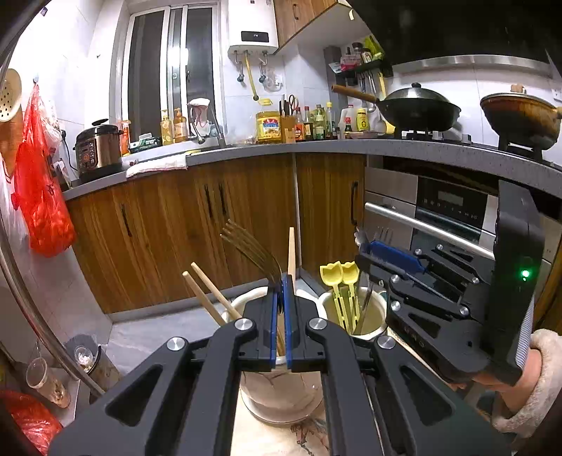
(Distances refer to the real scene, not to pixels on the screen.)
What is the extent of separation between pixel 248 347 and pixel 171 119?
1.621 meters

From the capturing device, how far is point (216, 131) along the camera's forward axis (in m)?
1.293

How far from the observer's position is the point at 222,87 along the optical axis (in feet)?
4.136

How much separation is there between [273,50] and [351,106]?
0.712m

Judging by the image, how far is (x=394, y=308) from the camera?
4.69 inches

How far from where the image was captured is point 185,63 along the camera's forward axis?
1.174 metres

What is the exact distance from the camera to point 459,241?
323 mm

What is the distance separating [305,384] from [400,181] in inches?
20.79

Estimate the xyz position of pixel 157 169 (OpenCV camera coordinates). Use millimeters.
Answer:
(-498, -252, 763)

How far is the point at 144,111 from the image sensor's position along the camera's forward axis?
118.0 centimetres

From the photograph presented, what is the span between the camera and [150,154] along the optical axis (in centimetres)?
118.0

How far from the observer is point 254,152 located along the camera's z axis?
920 millimetres

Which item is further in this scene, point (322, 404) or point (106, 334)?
point (106, 334)

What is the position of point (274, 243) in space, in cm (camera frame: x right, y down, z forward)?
(-2.0, 7.0, 113.9)

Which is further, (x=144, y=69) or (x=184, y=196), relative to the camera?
(x=144, y=69)

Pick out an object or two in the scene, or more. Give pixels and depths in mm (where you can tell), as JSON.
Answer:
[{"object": "gold fork", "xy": [251, 247]}, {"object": "yellow utensils", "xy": [332, 276], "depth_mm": 227}, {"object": "tabletop", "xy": [260, 438]}, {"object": "cream pot", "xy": [281, 396], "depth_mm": 141}]

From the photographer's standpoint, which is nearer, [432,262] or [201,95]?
[432,262]

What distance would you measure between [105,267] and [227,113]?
1.232m
